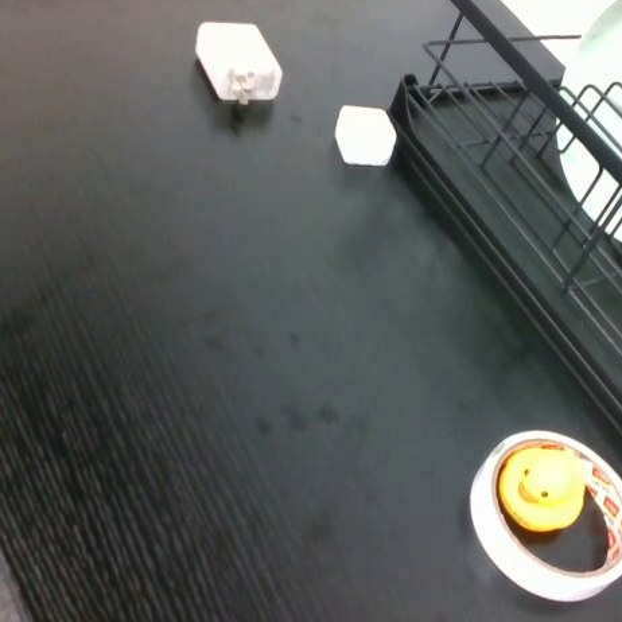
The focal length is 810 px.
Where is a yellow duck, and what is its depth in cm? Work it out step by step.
Position in the image: (543, 481)
Edges: (498, 489), (583, 489)
Size in pixels = 583 - 498 = 85 px
Actual size ~ 4.7 cm
Distance = focal length * actual size / size in pixels = 810 * 4.7 / 85 = 44.8 cm
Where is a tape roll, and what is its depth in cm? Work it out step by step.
Position in the image: (558, 584)
Edges: (490, 453), (615, 579)
Size in pixels = sqrt((615 - 490)**2 + (579 - 453)**2) = 177 px
Actual size ~ 9.2 cm
Distance = focal length * actual size / size in pixels = 810 * 9.2 / 177 = 42.1 cm
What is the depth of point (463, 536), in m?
0.440
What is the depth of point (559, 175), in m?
0.667
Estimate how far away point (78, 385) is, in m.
0.416
